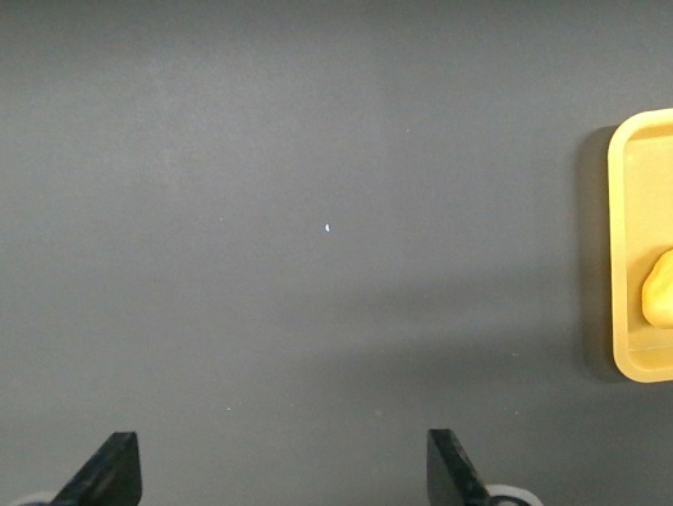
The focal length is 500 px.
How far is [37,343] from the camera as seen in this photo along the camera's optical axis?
50.8 cm

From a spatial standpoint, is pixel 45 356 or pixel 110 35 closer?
pixel 110 35

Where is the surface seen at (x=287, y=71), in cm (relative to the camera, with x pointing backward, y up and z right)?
(-48.3, 17.5, -4.8)

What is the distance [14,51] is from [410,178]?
15.86 inches

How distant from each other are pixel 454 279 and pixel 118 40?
406 millimetres

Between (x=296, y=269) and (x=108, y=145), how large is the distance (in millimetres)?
223

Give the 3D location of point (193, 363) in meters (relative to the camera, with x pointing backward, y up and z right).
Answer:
(-0.517, -0.117, -0.152)

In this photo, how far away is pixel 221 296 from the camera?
0.508 metres

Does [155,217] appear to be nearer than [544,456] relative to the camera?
Yes

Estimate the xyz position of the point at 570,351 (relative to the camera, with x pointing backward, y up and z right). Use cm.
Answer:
(-52.9, -10.5, 24.7)

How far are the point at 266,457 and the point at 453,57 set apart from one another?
45.6 centimetres

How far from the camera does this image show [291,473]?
1.761 ft

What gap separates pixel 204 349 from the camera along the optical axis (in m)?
0.515

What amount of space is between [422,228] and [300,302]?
146 millimetres

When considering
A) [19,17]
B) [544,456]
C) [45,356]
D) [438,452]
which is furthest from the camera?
[544,456]

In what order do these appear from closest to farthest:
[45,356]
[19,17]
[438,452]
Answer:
[438,452]
[19,17]
[45,356]

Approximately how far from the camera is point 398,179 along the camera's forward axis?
19.67 inches

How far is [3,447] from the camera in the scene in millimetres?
522

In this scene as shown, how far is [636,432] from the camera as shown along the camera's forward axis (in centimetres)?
54.3

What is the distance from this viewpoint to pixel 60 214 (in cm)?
49.2

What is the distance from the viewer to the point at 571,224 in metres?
0.511

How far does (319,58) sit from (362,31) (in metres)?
0.048
